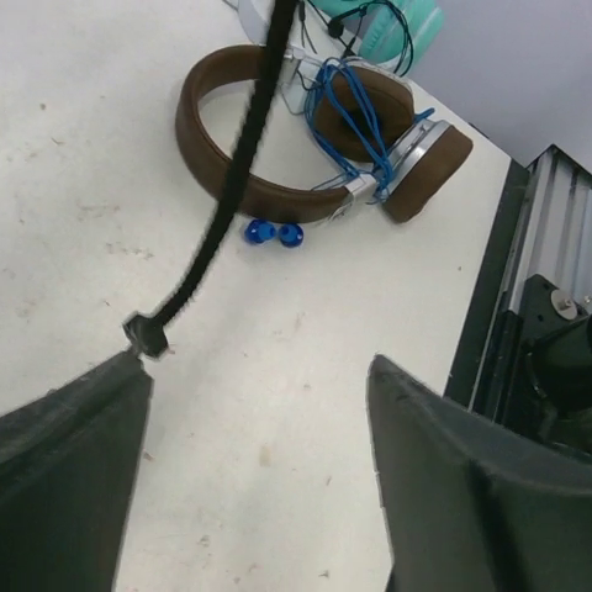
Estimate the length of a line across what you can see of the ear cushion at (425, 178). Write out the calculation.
Actual size ~ 8.1 cm
Endpoints: (391, 217), (464, 135)
Apparent size = sqrt((464 - 391)**2 + (217 - 135)**2) = 110 px
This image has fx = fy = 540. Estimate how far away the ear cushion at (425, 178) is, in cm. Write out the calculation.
Distance = focal length * actual size / apparent size = 540 * 8.1 / 110 = 39.8 cm
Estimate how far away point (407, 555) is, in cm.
10.2
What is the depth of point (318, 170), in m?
0.432
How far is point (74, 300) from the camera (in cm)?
30.1
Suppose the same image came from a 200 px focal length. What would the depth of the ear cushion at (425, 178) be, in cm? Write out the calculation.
Distance = focal length * actual size / apparent size = 200 * 8.1 / 110 = 14.7 cm
